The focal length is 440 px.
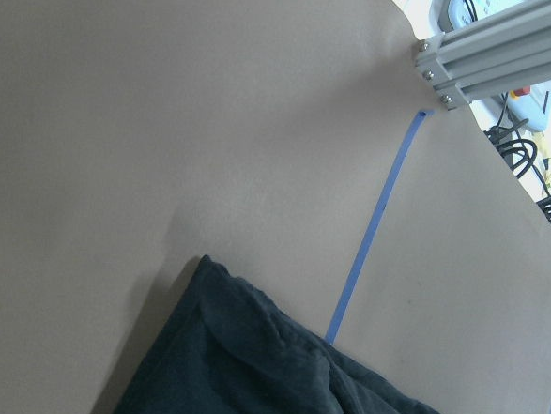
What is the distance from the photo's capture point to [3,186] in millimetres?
211

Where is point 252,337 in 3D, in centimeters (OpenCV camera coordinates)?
(-1.4, 7.7, 25.7)

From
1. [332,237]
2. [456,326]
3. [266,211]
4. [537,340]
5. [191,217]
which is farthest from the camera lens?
[537,340]

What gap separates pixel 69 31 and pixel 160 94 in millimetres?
55

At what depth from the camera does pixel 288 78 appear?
1.043ft

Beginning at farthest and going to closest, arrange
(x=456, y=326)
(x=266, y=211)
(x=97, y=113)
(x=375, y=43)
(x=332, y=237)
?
(x=456, y=326) → (x=375, y=43) → (x=332, y=237) → (x=266, y=211) → (x=97, y=113)

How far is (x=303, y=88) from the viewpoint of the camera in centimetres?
32.6

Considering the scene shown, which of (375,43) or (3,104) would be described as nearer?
(3,104)

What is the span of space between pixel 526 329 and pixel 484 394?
0.11 metres

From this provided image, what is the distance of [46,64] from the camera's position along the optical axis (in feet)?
0.74

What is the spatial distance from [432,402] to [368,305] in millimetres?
126

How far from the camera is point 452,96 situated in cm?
40.7

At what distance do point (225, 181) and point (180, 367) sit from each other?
0.12 m

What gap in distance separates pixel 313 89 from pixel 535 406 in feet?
1.53

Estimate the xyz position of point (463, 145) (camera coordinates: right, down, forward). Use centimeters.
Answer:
(19.3, -6.3, 44.5)

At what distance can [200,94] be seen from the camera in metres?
0.28

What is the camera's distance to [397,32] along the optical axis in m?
0.39

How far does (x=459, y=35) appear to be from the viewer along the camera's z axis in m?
0.37

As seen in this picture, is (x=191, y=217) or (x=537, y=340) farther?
(x=537, y=340)

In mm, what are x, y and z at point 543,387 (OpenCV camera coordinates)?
(327, 220, 523)

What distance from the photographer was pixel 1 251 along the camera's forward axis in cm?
20.9

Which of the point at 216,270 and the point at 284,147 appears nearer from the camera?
the point at 216,270

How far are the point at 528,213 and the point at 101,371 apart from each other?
0.50 meters
